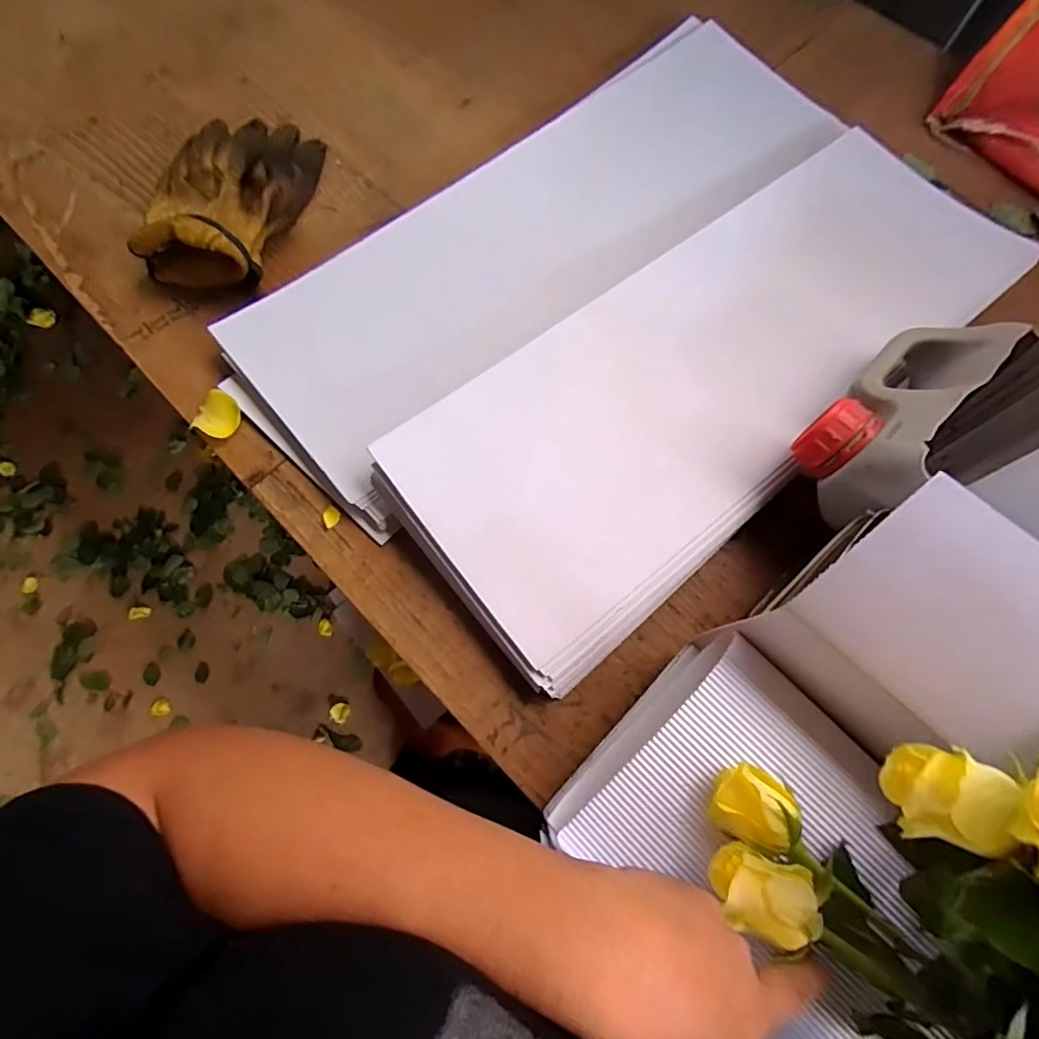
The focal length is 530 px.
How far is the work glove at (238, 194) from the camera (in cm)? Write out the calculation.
Edge pixels: (284, 124), (182, 288)
Real size: about 17.8 cm
Size in the image = sqrt((284 - 182)^2 + (288 - 124)^2) = 193 px
Distance = focal length * real size / size in the image = 530 * 17.8 / 193 = 48.9 cm
